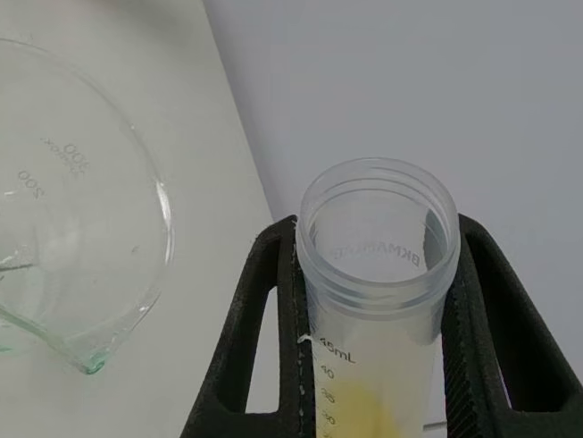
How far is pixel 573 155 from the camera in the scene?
0.352m

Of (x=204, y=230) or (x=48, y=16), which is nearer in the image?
(x=48, y=16)

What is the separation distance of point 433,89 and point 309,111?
94 millimetres

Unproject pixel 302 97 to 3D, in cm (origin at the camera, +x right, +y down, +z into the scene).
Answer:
(0.9, -8.9, 43.9)

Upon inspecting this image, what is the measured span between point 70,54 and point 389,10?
0.208 meters

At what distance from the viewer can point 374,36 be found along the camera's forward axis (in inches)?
16.11

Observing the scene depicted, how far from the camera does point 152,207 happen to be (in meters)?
0.184

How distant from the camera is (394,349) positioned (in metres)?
0.110

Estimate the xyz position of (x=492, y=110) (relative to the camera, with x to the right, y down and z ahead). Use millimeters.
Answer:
(130, -70, 374)

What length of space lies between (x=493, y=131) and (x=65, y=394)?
291 millimetres

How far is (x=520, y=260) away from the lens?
0.372m

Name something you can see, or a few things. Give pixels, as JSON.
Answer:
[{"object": "clear plastic test tube", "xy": [372, 333]}]

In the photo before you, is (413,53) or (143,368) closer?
(143,368)

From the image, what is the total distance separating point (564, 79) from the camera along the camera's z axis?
0.351 metres

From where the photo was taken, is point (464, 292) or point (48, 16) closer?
point (464, 292)

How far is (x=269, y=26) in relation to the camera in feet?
1.472

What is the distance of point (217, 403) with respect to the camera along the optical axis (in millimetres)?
84

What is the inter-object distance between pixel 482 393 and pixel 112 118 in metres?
0.141
